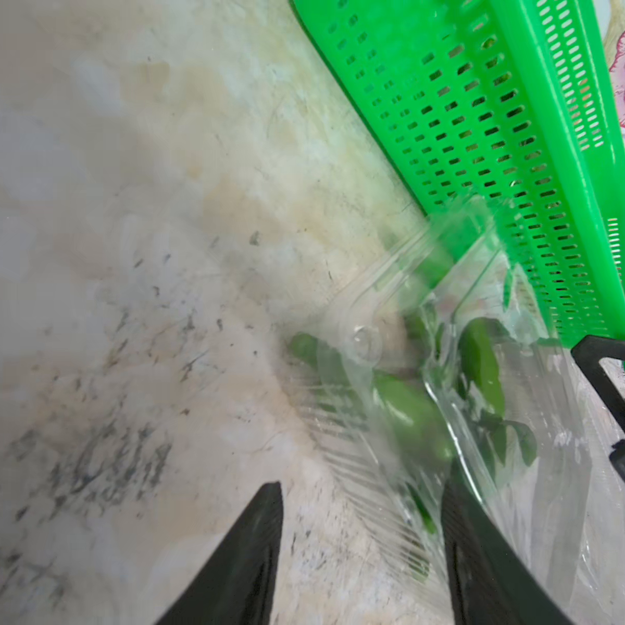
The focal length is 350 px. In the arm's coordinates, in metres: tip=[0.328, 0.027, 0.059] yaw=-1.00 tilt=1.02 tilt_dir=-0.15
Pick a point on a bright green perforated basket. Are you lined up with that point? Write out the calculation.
Bright green perforated basket: pixel (493, 136)
Going straight down, the gripper lands at: (260, 472)
Offset right in the image ≈ 0.074 m
Offset up in the image ≈ 0.138 m
Image right, in the arm's axes = (cos(yaw), sin(yaw)) = (cos(-1.00), sin(-1.00)) = (0.540, -0.841)
Image up, in the arm's axes = (-sin(yaw), cos(yaw)) = (0.841, 0.540)
Move = offset right × image right + offset up × image up = 0.074 × (0.540, -0.841) + 0.138 × (0.841, 0.540) = (0.156, 0.012) m
Target = tip + move = (0.328, 0.027) + (0.156, 0.012) = (0.484, 0.039) m
Distance to move = √(0.156² + 0.012²) = 0.156 m
Lined up (within 0.02 m)? 0.156 ≥ 0.02, so no
